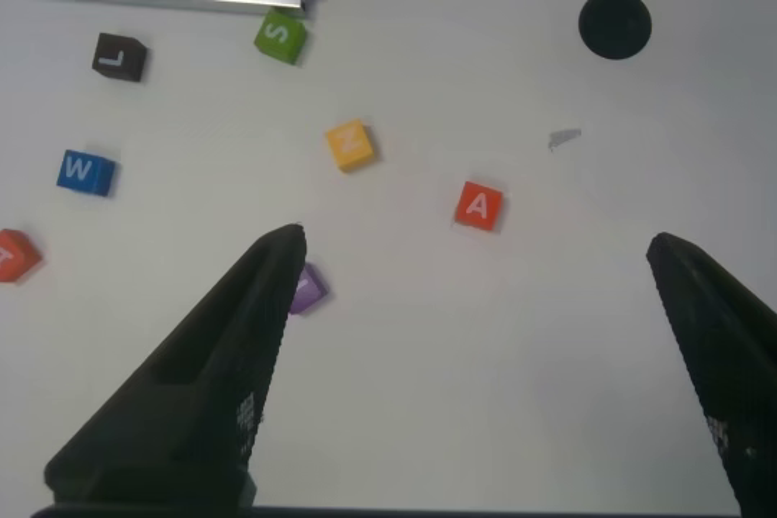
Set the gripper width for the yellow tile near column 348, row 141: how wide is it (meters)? 0.029 meters
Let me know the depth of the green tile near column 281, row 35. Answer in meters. 0.356 meters
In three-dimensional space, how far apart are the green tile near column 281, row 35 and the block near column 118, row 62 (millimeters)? 127 millimeters
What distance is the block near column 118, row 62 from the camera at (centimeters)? 35.5 centimeters
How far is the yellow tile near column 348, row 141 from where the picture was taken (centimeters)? 35.1 centimeters
